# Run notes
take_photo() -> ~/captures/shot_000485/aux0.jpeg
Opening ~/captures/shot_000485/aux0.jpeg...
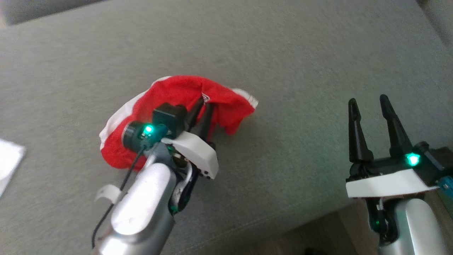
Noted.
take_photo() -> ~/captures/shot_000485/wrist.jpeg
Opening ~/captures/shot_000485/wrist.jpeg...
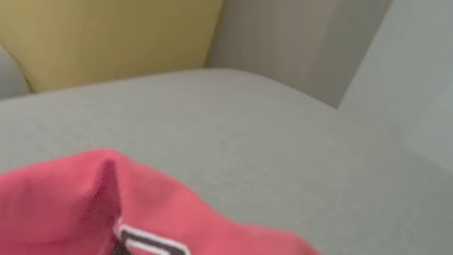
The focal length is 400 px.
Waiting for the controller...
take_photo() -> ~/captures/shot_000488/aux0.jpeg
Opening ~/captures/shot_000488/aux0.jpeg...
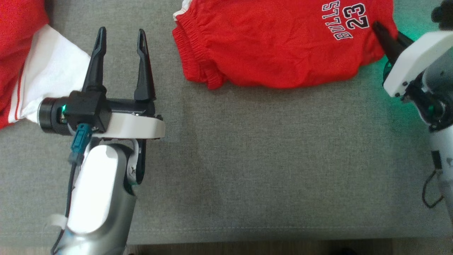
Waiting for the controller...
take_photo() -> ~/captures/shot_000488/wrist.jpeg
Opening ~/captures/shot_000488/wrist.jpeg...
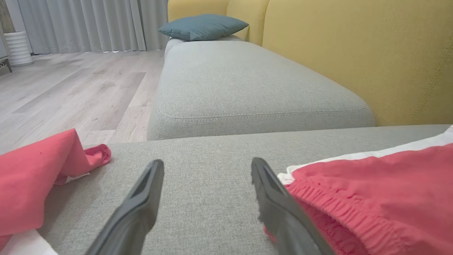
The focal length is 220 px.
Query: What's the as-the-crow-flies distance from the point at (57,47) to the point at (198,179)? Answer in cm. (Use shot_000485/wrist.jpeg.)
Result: About 35.5 cm.
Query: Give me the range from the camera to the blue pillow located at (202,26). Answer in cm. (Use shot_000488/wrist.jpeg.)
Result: About 150.0 cm.
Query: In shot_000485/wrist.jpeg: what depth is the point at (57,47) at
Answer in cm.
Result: About 55.6 cm.
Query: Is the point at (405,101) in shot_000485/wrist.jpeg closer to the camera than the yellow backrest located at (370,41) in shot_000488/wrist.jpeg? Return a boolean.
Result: False
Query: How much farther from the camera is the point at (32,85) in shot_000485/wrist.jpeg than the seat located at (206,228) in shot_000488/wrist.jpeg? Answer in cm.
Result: 42.0 cm.
